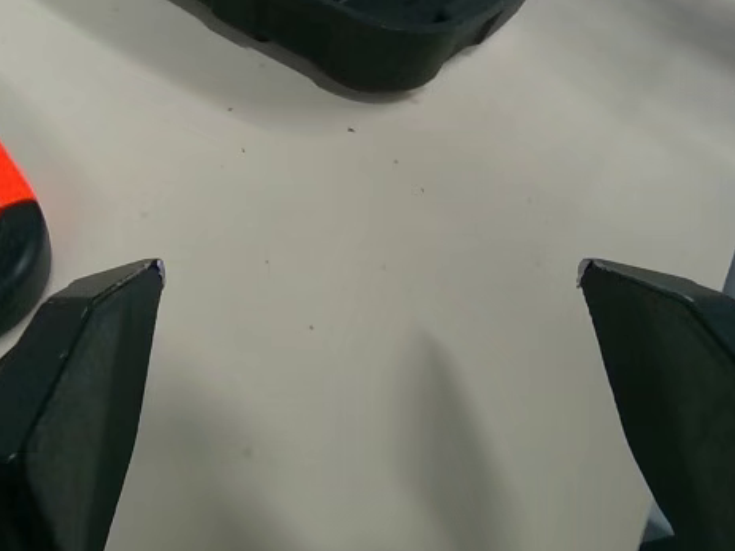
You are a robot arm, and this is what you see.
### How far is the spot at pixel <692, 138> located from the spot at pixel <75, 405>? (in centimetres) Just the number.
23.7

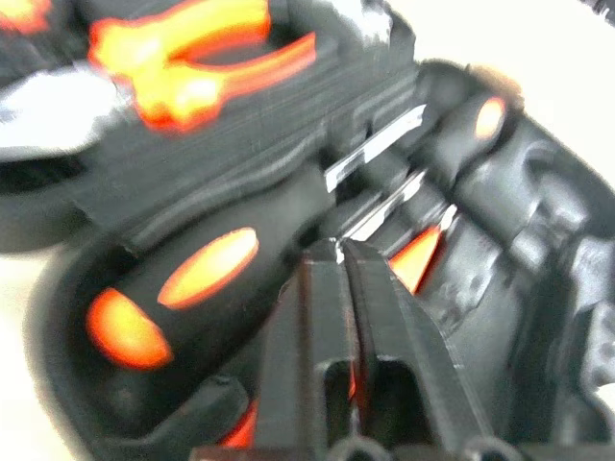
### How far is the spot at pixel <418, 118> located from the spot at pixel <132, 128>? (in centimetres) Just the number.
13.7

